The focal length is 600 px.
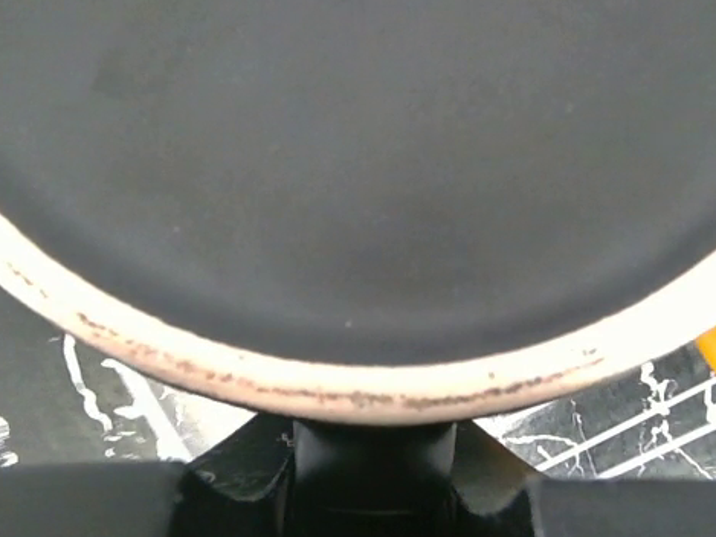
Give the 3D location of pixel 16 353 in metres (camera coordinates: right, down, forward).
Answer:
(-0.149, 0.037, 0.262)

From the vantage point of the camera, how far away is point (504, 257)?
4.7cm

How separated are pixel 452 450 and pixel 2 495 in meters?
0.056

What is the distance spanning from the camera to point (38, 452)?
10.57 inches

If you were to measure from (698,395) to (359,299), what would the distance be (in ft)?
1.020

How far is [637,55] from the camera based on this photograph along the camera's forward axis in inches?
1.89

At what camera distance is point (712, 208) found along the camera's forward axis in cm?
4.7

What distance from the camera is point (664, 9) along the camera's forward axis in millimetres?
49

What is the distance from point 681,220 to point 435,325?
0.84 inches

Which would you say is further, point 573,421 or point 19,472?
point 573,421

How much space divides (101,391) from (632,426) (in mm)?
259

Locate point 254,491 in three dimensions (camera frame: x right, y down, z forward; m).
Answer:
(-0.012, 0.026, 0.069)

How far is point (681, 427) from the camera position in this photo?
0.979ft

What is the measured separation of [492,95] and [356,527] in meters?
0.058

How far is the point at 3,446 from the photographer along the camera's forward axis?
0.875ft

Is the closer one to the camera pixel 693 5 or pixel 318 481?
pixel 693 5

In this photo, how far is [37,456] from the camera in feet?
0.882

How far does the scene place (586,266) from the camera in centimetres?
4.7

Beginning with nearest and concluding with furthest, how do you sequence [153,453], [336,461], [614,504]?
[614,504] → [336,461] → [153,453]

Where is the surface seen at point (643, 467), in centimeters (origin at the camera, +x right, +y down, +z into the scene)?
(15.0, 10.4, 29.9)

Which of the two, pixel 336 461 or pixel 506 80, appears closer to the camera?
pixel 506 80

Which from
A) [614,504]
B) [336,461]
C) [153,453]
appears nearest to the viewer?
[614,504]

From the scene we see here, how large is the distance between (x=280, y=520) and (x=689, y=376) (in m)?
0.298
